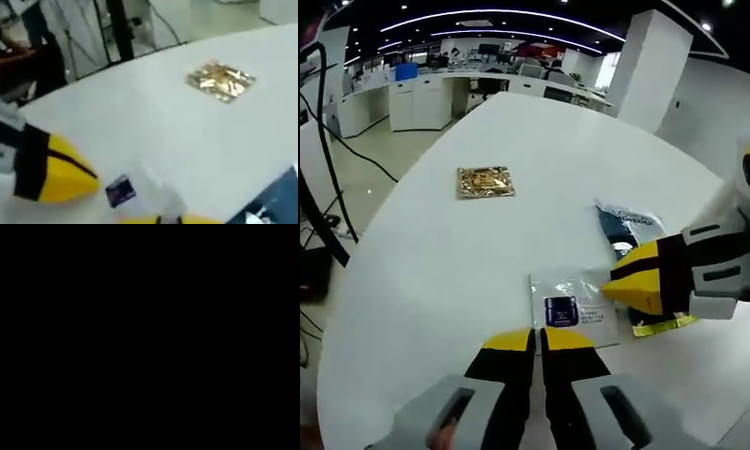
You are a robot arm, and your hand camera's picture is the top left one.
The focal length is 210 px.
The camera depth at the small dark label at column 121, row 189 is 5.8 in.
The segment joining the small dark label at column 121, row 189 and the point at column 242, row 20 has a length of 108.8 in.
Between the point at column 257, row 143 and the point at column 242, row 20, the object deeper in the scene is the point at column 242, row 20.
Along the camera's viewing axis, the point at column 218, row 207 is 4.9 in out.
